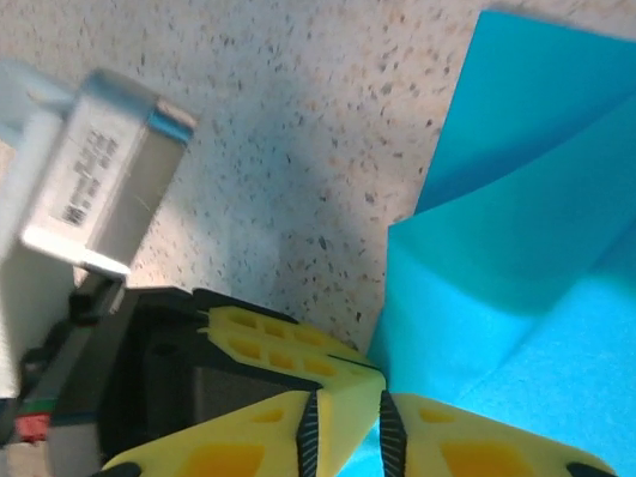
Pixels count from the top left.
Operator: Is it the case that pixel 236,18 is closer to the camera than the white box at 84,187?
Robot: no
Operator: What's the camera's distance to pixel 430,452 (meters)? Number only.
Robot: 0.065
Operator: the depth at pixel 502,227 (meters)? Number only.
Robot: 0.125
Operator: hey which is further back, pixel 290,14 or pixel 392,448
Robot: pixel 290,14
Operator: Please report the distance between the lens and pixel 108,209. Answer in meters. Number only.
Robot: 0.101
